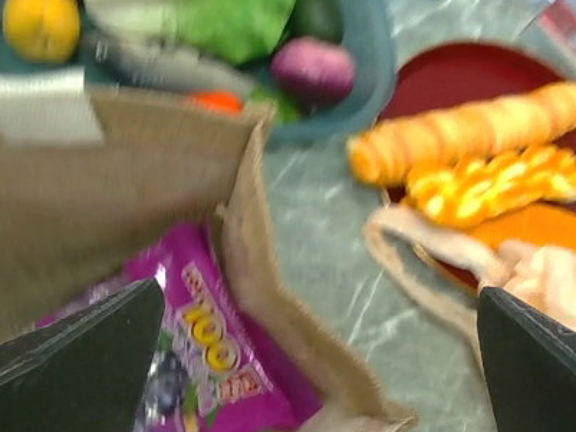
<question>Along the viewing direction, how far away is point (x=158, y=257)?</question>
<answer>326 mm</answer>
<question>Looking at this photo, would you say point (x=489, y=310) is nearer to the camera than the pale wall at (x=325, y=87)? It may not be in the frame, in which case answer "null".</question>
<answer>null</answer>
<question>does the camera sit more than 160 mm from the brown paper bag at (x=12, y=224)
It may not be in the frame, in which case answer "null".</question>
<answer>yes</answer>
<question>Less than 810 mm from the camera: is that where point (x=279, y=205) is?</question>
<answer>yes</answer>
